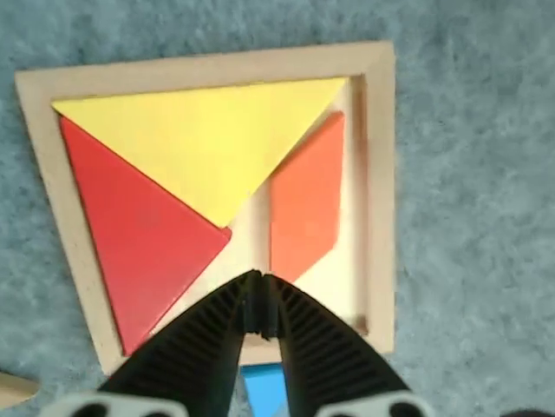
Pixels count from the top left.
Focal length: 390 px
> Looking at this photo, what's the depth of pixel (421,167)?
approximately 0.149 m
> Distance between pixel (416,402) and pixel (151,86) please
approximately 0.113 m
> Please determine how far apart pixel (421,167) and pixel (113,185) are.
approximately 0.112 m
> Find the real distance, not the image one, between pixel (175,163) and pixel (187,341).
approximately 0.064 m
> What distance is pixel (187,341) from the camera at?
approximately 0.092 m
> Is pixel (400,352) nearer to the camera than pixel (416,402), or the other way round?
pixel (416,402)
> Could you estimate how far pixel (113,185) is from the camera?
approximately 0.135 m
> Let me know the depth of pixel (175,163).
approximately 0.133 m
